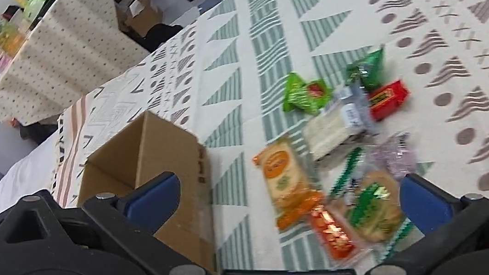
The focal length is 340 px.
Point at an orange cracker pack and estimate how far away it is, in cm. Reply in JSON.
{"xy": [284, 176], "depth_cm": 29.2}
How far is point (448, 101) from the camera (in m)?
0.278
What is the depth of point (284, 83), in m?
0.412
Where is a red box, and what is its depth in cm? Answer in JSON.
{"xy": [390, 98], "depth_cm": 29.9}
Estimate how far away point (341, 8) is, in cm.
44.1
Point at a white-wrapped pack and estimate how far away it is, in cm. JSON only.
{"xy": [334, 130], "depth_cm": 29.0}
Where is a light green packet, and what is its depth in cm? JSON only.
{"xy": [305, 95], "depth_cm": 35.1}
